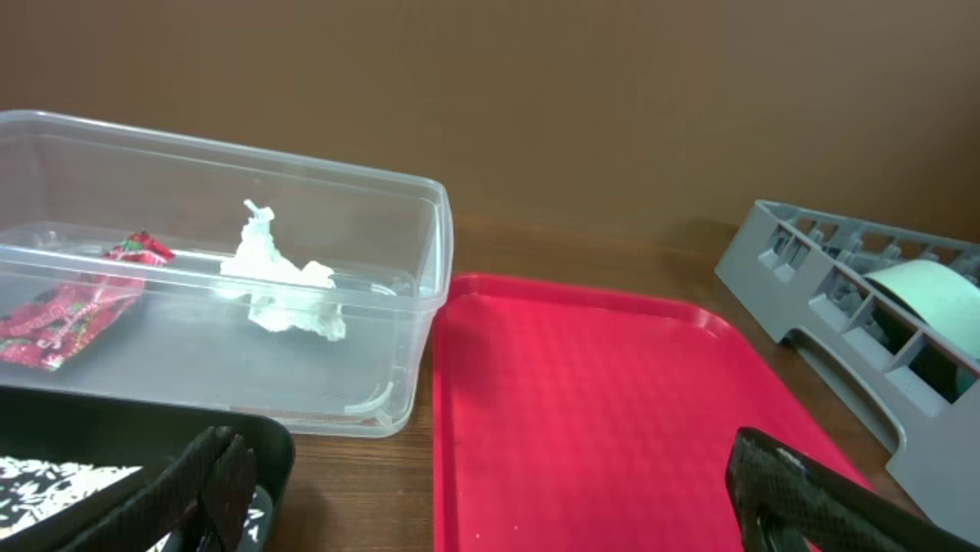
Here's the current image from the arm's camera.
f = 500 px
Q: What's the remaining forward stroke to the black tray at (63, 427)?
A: That'd be 11.2 cm.
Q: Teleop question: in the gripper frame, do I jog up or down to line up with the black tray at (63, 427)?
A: You'd move down.
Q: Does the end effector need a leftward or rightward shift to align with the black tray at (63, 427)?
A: Pretty sure it's left.
